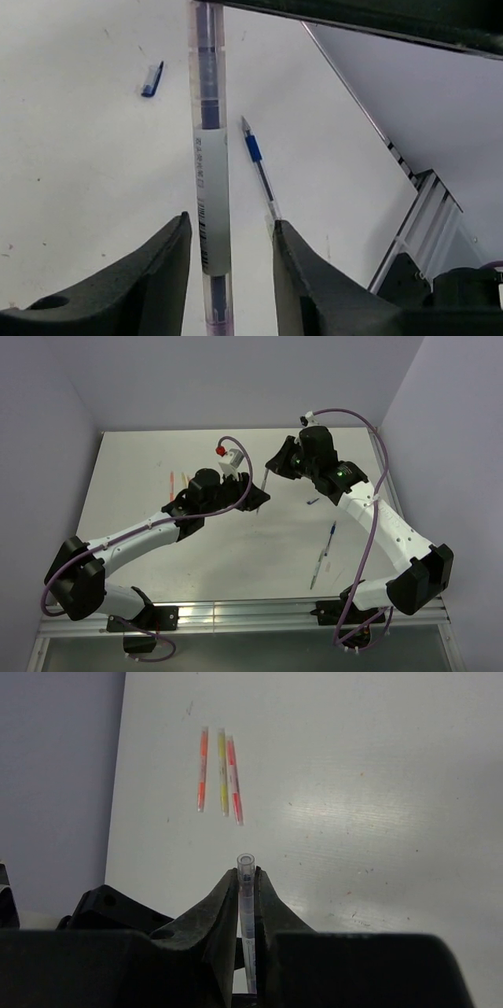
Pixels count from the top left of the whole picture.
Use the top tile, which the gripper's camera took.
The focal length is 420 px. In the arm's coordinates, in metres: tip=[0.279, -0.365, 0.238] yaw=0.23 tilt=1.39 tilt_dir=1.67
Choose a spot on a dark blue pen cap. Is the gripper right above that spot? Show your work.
Dark blue pen cap: pixel (153, 79)
Where the gripper would land: (68, 309)
Offset right in the picture ≈ 0.036 m
Offset up in the picture ≈ 0.227 m
Picture right, in the arm's axes = (cos(yaw), sin(yaw)) = (cos(0.23), sin(0.23)) = (0.974, 0.228)
Picture up, in the arm's axes = (-sin(yaw), cos(yaw)) = (-0.228, 0.974)
Move = offset right · picture right + offset up · picture up = 0.036 · (0.974, 0.228) + 0.227 · (-0.228, 0.974) = (-0.017, 0.229) m
Target = tip + move = (0.279, -0.365) + (-0.017, 0.229) = (0.262, -0.136) m
Length of the move = √((-0.017)² + 0.229²) = 0.230 m
Lined up (within 0.02 m)? 0.230 ≥ 0.02, so no
